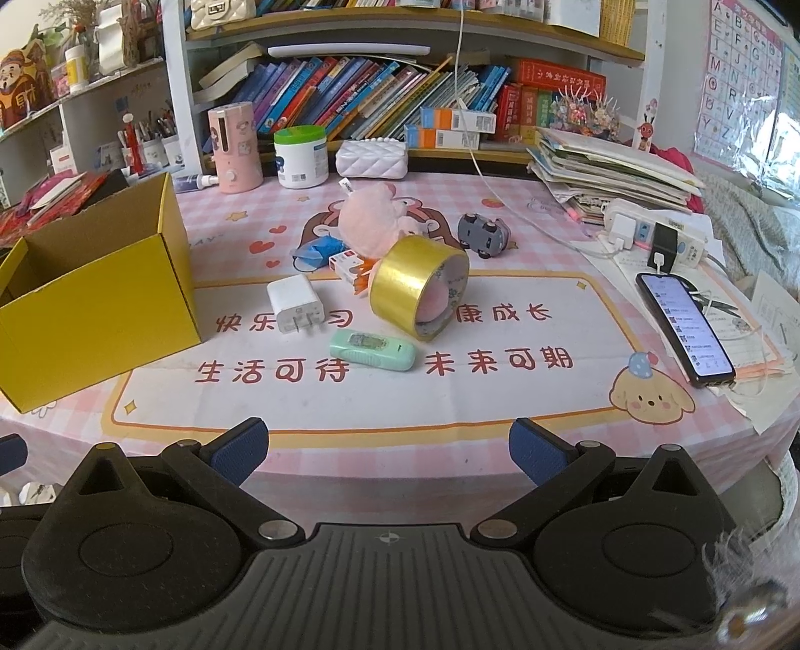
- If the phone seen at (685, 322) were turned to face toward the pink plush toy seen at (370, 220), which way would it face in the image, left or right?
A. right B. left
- B
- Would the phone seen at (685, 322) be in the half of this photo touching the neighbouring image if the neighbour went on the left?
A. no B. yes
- A
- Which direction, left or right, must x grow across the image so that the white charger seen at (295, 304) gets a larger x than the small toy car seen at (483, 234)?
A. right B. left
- B
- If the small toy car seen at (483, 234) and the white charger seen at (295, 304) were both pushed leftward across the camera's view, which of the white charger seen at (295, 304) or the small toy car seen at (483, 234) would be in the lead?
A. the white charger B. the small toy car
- A
